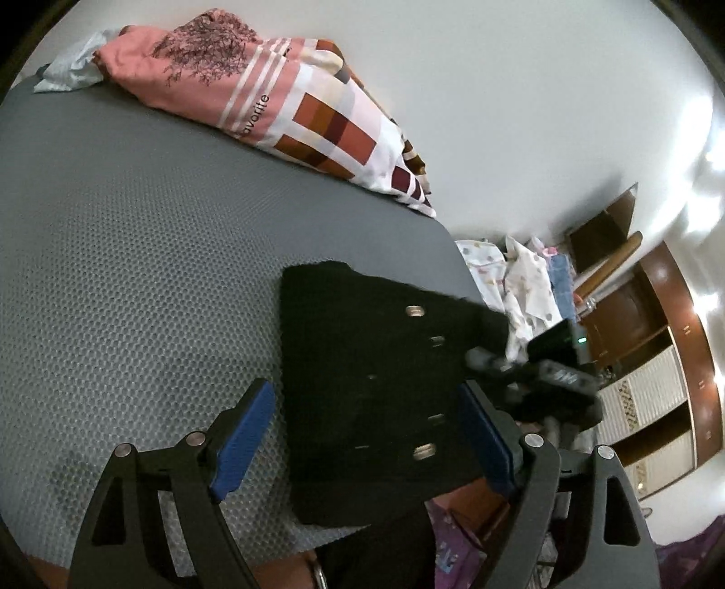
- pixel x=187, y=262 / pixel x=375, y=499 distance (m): 0.242
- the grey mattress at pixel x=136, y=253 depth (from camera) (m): 0.167
